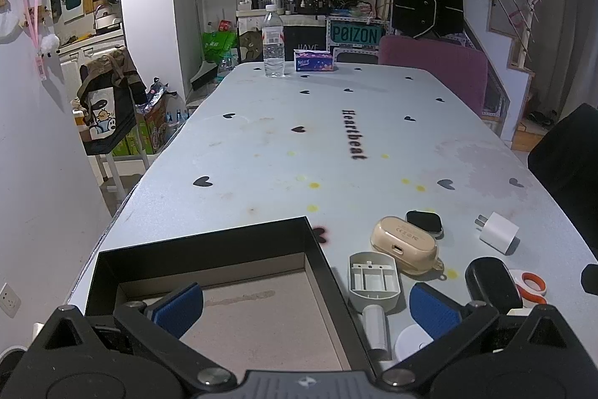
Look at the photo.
Whats the length of the beige case
Answer in cm. Digits only. -> 7.1
